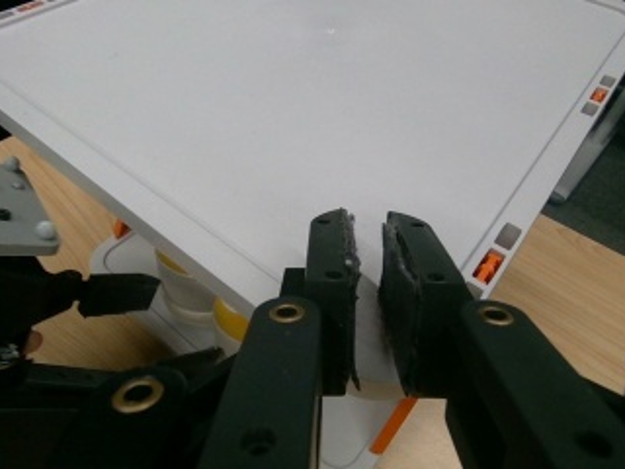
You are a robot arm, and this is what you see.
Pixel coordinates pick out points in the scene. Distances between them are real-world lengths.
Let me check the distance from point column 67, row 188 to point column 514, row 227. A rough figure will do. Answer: 36 centimetres.
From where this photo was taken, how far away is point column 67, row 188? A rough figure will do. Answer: 37 centimetres.
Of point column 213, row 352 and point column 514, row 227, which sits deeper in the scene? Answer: Point column 213, row 352.
